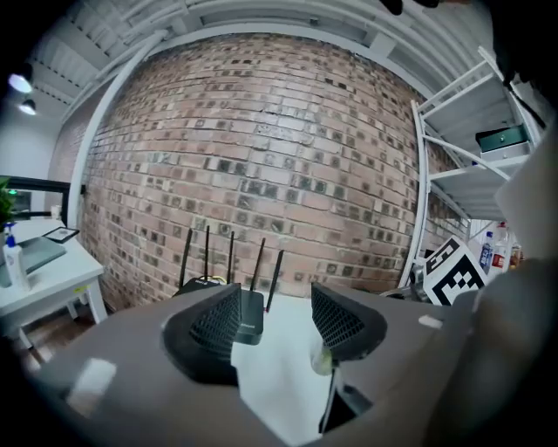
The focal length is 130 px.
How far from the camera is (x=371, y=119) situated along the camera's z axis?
1.575 ft

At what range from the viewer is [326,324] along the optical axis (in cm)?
7.3

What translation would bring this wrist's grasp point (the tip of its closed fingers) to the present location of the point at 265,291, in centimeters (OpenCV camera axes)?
(-6.0, 22.9, 38.2)

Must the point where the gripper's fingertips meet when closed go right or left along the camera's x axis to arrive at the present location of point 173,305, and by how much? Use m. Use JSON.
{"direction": "left", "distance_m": 0.057}

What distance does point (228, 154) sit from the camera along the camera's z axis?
469 mm

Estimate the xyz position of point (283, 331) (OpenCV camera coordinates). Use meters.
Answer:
(0.015, 0.311, 0.307)

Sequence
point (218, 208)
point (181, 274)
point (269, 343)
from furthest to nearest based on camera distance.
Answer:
point (218, 208) → point (181, 274) → point (269, 343)

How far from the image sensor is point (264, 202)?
481 millimetres

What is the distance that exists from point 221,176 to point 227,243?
25.7cm

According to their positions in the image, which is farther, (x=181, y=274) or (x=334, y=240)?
(x=334, y=240)

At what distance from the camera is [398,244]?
1.663ft

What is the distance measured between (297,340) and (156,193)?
770mm

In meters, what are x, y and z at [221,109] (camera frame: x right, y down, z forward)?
(-0.258, -0.501, 0.459)

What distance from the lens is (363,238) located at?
1.635 feet

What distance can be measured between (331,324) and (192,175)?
2.000 feet

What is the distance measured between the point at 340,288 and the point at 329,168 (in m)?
0.505

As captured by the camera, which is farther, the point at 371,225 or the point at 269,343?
the point at 371,225

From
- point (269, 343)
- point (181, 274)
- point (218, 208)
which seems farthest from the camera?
point (218, 208)

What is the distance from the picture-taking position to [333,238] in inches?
19.44

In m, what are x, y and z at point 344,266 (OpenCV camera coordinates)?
(0.277, 0.191, 0.500)

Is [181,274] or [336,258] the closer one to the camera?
[181,274]

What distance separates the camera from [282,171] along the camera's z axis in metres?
0.479

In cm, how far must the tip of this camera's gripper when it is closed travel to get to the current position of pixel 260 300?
32.2

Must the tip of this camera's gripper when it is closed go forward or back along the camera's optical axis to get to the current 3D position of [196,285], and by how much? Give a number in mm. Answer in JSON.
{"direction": "forward", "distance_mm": 232}

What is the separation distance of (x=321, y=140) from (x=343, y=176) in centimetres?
17.6

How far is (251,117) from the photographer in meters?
0.466

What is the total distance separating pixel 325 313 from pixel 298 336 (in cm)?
33.9
